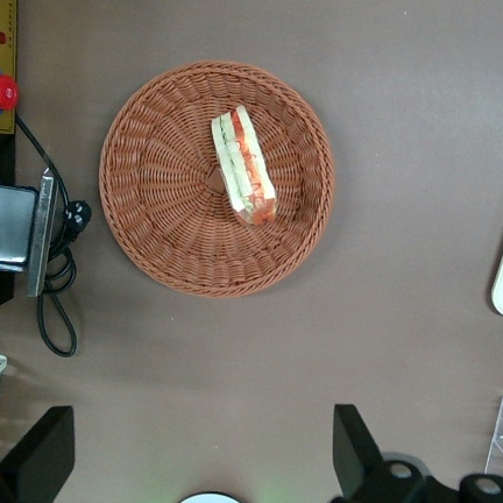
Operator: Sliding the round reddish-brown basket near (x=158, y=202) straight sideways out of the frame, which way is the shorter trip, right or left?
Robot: Left
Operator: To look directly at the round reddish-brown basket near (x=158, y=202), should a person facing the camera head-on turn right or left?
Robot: Right
